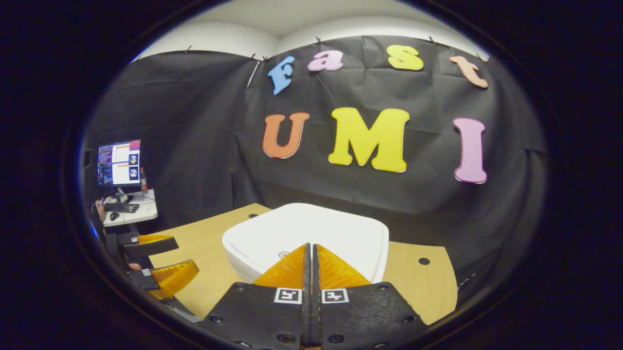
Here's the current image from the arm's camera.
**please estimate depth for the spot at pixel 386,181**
56.9 centimeters

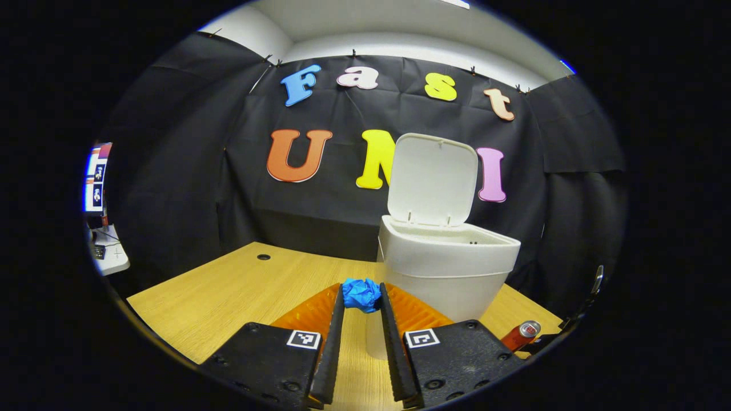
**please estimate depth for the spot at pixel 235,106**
59.8 centimeters

